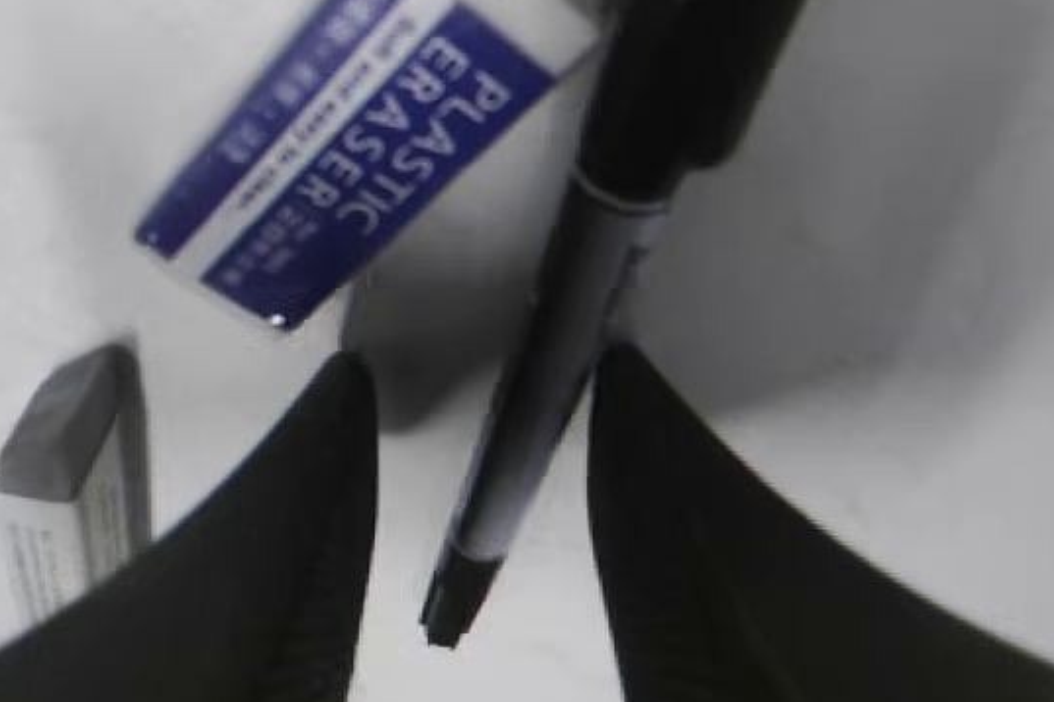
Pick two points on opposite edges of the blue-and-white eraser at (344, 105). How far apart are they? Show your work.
Real size ≈ 2.0 cm
Opposite edges: (285, 49), (438, 193)
Size in pixels = sqrt((438 - 285)^2 + (193 - 49)^2) = 210 px
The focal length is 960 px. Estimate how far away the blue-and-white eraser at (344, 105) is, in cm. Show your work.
Depth = focal length * real size / size in pixels = 960 * 2.0 / 210 = 9.1 cm
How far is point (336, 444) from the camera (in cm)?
9.3
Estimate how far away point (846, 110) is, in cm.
9.3
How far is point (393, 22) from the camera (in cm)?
8.4
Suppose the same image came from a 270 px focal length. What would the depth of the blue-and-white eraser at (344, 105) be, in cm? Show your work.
Depth = focal length * real size / size in pixels = 270 * 2.0 / 210 = 2.6 cm
